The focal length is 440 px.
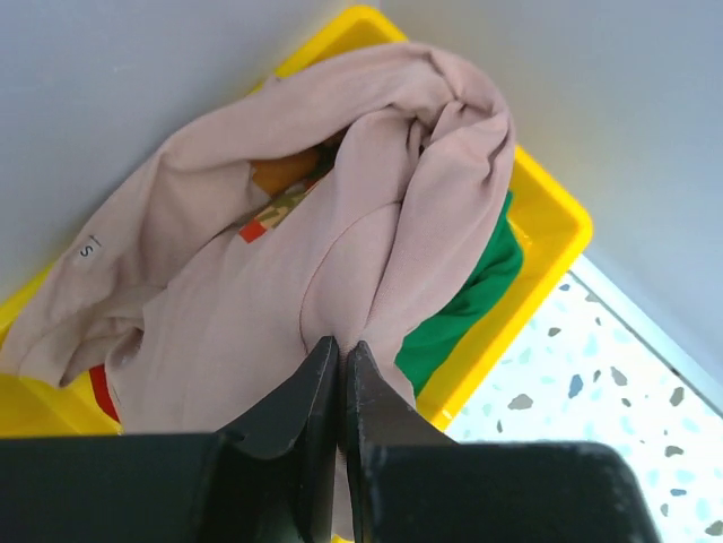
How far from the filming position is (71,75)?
0.583 feet

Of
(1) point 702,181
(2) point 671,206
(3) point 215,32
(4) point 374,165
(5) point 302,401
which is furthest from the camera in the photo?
(2) point 671,206

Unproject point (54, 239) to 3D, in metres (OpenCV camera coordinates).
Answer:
(-0.182, -0.021, 0.252)

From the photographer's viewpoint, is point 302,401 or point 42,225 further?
point 42,225

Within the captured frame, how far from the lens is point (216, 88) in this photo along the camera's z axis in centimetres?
27.3

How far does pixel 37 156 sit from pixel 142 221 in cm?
7.5

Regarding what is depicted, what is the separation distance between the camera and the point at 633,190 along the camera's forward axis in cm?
31.7

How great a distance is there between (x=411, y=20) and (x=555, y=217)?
0.616ft

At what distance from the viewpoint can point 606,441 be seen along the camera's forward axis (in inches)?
14.60

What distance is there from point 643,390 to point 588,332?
7.3 centimetres

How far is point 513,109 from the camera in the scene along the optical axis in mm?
336

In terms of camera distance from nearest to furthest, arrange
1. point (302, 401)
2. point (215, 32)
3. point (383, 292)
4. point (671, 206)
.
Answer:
point (302, 401) → point (383, 292) → point (215, 32) → point (671, 206)

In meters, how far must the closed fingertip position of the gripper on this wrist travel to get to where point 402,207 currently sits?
0.052

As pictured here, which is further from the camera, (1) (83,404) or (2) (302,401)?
(1) (83,404)

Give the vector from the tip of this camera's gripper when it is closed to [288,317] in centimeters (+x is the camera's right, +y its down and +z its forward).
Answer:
(-2.0, -0.9, 0.8)

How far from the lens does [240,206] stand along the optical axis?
27.8 centimetres

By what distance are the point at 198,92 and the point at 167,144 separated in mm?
36

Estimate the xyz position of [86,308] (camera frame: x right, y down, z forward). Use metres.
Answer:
(-0.170, 0.020, 0.263)

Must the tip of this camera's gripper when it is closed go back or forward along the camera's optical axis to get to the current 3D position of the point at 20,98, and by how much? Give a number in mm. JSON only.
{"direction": "forward", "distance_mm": 19}

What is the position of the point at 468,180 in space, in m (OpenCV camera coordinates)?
(0.035, -0.034, 0.156)

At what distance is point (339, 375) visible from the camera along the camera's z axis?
108 millimetres

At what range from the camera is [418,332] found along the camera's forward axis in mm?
301

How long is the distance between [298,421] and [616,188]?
1.078 feet

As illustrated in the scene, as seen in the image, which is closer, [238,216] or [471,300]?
[238,216]

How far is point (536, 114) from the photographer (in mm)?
326

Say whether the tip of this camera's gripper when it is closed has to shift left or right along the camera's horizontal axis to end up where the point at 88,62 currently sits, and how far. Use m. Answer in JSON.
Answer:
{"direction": "left", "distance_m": 0.107}

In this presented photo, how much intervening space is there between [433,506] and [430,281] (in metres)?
0.119
